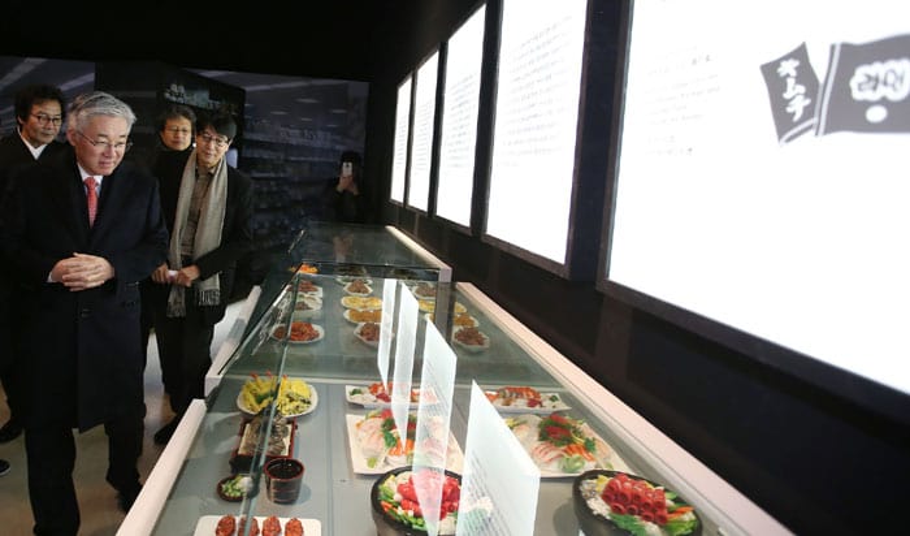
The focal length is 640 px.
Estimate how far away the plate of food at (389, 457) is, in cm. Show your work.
Edges: (348, 450), (461, 448)
Real size ≈ 22.6 cm
Size in pixels = √((461 - 348)² + (450 - 448)²) = 113 px
Depth = focal length × real size / size in pixels = 640 × 22.6 / 113 = 128.0 cm
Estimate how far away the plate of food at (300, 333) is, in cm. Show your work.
Edges: (271, 330), (324, 334)
Real size ≈ 12.9 cm
Size in pixels = √((324 - 271)² + (334 - 330)²) = 53 px
Depth = focal length × real size / size in pixels = 640 × 12.9 / 53 = 155.8 cm
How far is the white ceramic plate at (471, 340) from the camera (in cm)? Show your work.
Edges: (452, 340), (489, 340)
Real size ≈ 8.4 cm
Size in pixels = 489 - 452 = 37 px
Depth = focal length × real size / size in pixels = 640 × 8.4 / 37 = 145.3 cm
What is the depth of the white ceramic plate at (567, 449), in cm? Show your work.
Edges: (504, 417), (631, 472)
Real size ≈ 19.2 cm
Size in pixels = √((631 - 504)² + (472 - 417)²) = 138 px
Depth = focal length × real size / size in pixels = 640 × 19.2 / 138 = 89.0 cm
